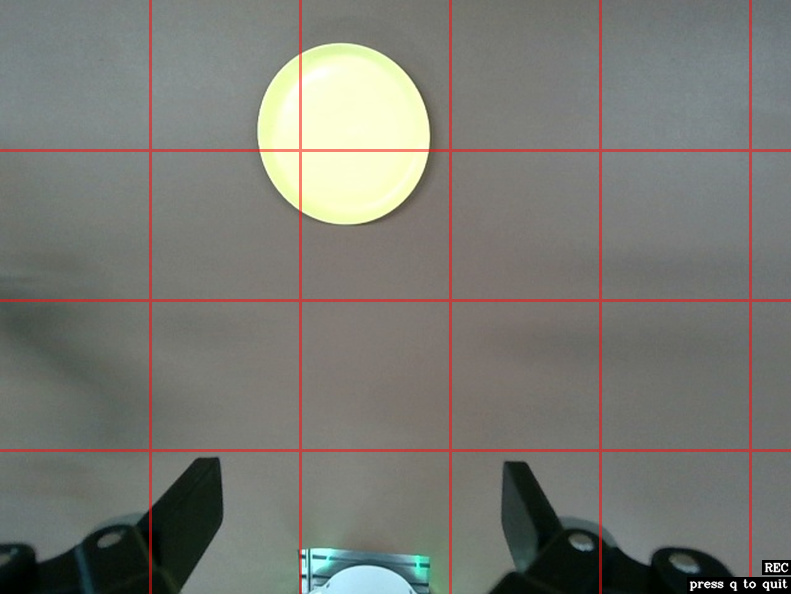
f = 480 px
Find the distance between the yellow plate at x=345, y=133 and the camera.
~522 millimetres.
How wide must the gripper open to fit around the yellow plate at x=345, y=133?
~186 millimetres.
